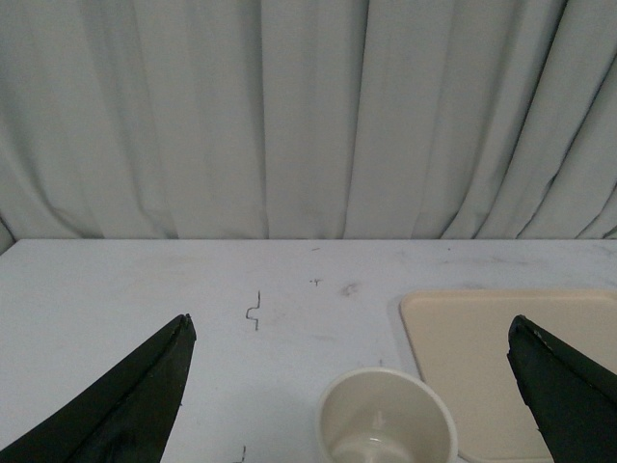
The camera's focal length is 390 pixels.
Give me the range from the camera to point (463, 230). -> Approximately 613mm.
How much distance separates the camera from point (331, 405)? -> 284mm from the camera.
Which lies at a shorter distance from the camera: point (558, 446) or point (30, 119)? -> The nearer one is point (558, 446).
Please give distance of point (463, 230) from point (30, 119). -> roughly 627mm
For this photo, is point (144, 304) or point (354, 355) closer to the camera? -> Point (354, 355) is closer.
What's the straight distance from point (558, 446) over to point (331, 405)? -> 220mm or so.
